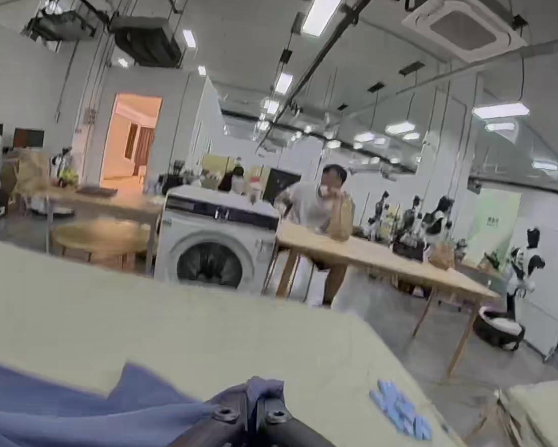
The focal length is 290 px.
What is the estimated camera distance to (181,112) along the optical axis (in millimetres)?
5734

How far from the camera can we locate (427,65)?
5.658 meters

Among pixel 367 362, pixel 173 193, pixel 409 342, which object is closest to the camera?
pixel 367 362

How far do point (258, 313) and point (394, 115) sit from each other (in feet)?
25.140

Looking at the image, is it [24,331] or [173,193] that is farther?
[173,193]

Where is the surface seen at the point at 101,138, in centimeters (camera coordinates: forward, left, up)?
(541.4, 383.1, 204.6)

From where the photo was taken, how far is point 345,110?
7.673 meters

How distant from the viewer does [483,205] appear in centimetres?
439.7

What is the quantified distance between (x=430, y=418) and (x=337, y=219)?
4.723 feet

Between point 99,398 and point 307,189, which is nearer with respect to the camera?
point 99,398

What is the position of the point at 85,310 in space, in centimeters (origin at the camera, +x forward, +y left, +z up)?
(62.1, 51.8, -21.6)

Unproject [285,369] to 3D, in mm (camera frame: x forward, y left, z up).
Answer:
(638, -21, -353)

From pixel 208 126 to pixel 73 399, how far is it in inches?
284.40

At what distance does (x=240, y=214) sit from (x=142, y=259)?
0.814 meters

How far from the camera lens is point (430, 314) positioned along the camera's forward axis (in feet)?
10.919

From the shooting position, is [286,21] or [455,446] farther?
[286,21]

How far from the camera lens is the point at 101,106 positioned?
5.300 m

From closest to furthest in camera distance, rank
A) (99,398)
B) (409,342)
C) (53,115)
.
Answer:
(99,398) < (409,342) < (53,115)

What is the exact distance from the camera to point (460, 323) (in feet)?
10.667

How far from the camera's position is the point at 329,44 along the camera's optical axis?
169.99 inches

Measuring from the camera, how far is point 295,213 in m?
2.450

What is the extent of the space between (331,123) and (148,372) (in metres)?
8.125

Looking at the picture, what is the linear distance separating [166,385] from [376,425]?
45.7cm
